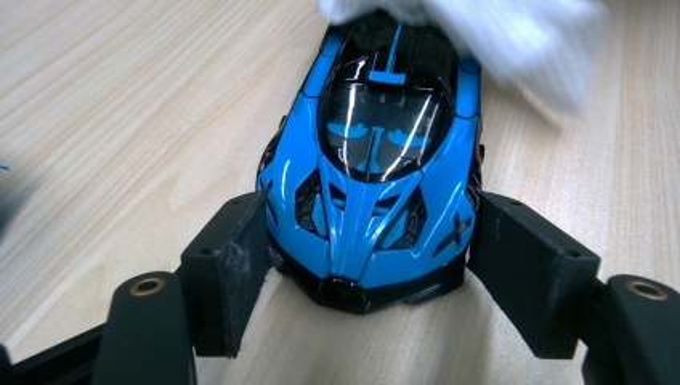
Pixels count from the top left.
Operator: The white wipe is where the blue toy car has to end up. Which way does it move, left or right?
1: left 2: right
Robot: 2
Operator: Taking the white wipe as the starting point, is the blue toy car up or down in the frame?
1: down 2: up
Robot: 1
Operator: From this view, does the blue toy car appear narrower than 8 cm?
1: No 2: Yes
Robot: 2
